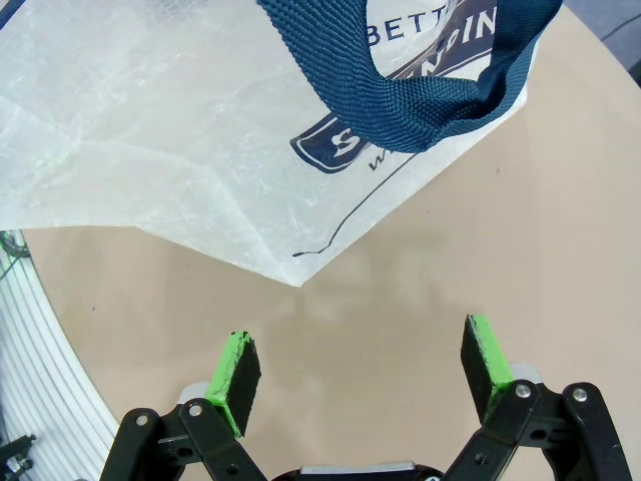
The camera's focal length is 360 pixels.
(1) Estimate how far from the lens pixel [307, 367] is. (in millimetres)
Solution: Pixel [307, 367] lies at roughly 253 mm from the camera.
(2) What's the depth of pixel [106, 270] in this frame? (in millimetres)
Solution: Looking through the camera, pixel [106, 270] is about 279 mm away.
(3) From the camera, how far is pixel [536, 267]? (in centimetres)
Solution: The z-distance from the camera to pixel [536, 267] is 23.9 cm.
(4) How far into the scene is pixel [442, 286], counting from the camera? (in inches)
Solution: Along the camera's viewing axis, pixel [442, 286] is 9.7 in out.
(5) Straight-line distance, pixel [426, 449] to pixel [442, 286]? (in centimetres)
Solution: The straight-line distance between pixel [426, 449] and pixel [442, 286] is 12.6 cm.
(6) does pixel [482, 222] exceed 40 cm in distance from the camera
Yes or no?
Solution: No.
